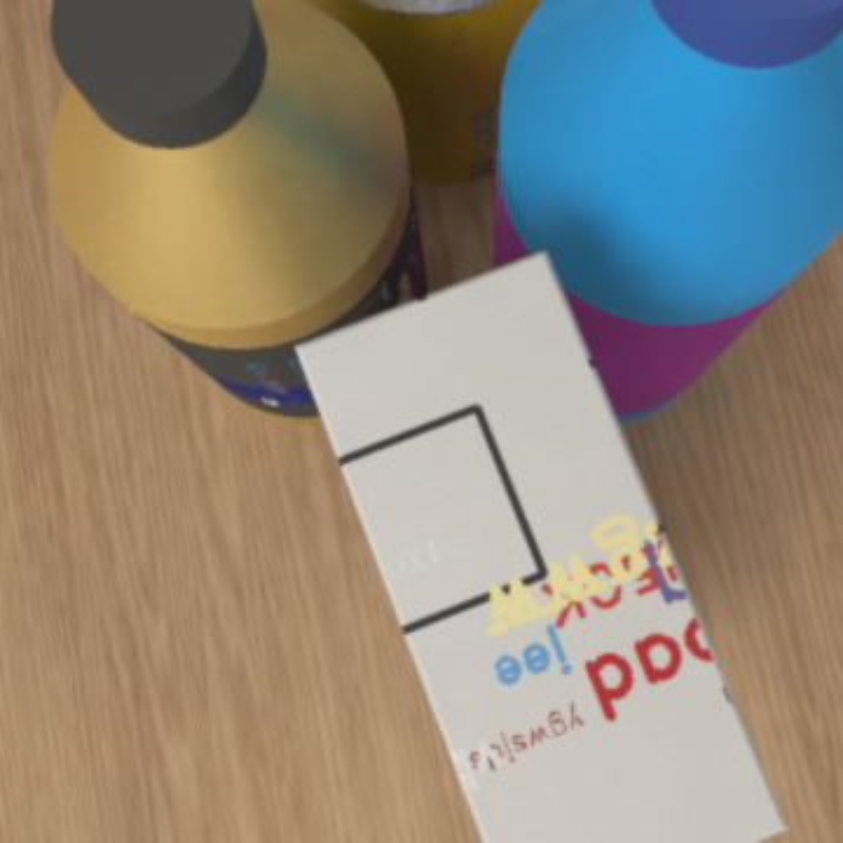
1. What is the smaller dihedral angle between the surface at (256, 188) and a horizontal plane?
58 deg.
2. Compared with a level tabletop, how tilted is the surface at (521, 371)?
0 deg.
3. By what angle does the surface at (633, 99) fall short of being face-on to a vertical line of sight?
63 deg.
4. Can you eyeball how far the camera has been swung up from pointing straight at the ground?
9 deg.
